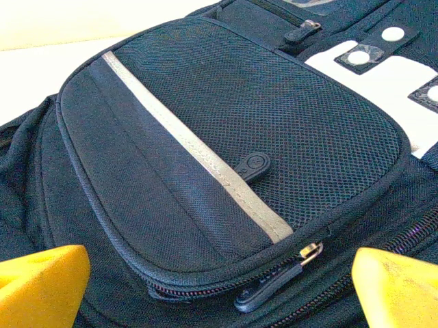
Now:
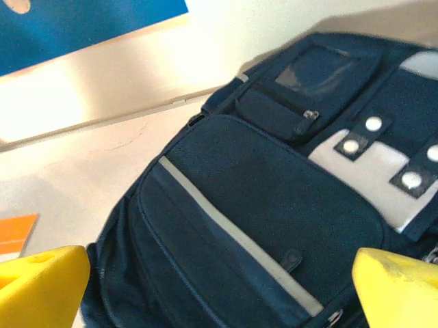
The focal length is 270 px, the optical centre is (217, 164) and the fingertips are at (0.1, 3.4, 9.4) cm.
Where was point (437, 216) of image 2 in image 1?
out of view
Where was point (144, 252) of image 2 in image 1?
[46, 154]
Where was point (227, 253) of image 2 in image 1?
[158, 153]
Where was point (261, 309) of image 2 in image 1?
[189, 227]
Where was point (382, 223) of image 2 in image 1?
[398, 133]
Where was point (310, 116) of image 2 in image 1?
[308, 25]
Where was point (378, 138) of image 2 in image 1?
[396, 51]
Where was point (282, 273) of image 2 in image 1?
[235, 181]
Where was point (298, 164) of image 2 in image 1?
[285, 65]
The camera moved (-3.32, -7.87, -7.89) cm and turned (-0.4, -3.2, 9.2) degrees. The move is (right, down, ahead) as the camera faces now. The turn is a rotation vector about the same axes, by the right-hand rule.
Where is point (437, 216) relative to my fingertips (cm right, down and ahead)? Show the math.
Same point in image 1: out of view, so can't triangulate
Depth ≈ 21.1 cm
Right of the camera ≈ 17.4 cm
Down from the camera ≈ 4.1 cm
Offset = (right, down, depth) - fingertips = (17.4, 4.1, 21.1) - (0.1, 3.4, 9.4) = (17.3, 0.7, 11.7) cm
If I closed now, would that point be between the fingertips? no
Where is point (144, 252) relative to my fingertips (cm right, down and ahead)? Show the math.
Same point in image 1: (46, 154)
Lens distortion: small
Corrected for the turn = (46, 154) rotated by (0.4, 3.2, -9.2) degrees = (67, 178)
Shift in x = 67 - 144 = -77 px
Pixels from centre = 67 - 217 = -150 px
Depth = (focal length × move right - pixels from centre × move ahead) / shift = (270 × (-3.32) - (-150) × (-7.89)) / (-77) = (-896.4 - 1183.5) / (-77) = -2079.9 / (-77) = 27.0 cm
Right of the camera = (x - centre x) × depth / focal length = (144 - 217) × 27.0 / 270 = -7.3 cm
Down from the camera = (y - centre y) × depth / focal length = (252 - 164) × 27.0 / 270 = 8.8 cm
Offset = (right, down, depth) - fingertips = (-7.3, 8.8, 27.0) - (0.1, 3.4, 9.4) = (-7.4, 5.4, 17.6) cm
If I closed now, would that point be between the fingertips? no
